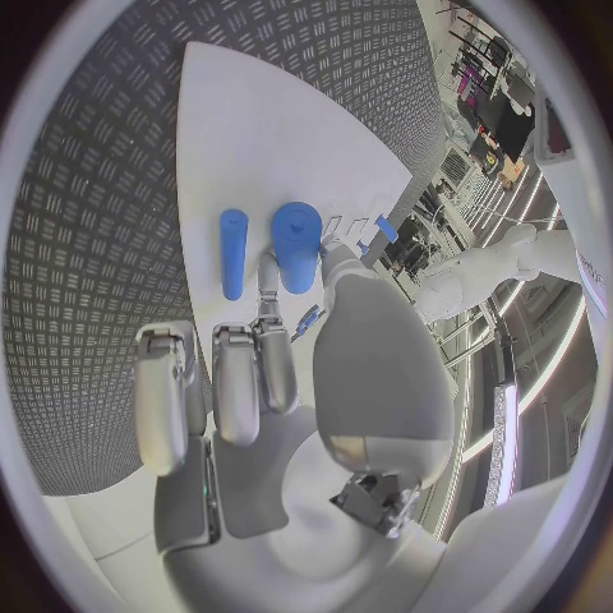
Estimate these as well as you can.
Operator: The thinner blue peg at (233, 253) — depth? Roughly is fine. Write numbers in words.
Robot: Eight centimetres
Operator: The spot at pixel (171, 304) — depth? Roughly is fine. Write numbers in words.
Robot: Nine centimetres
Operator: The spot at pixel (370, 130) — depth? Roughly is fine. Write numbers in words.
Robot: Eleven centimetres
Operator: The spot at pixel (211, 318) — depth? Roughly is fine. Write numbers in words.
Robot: Thirteen centimetres
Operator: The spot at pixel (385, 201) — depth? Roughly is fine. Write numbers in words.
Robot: Twenty-four centimetres
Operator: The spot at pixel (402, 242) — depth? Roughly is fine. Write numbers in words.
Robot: One hundred fifty-nine centimetres
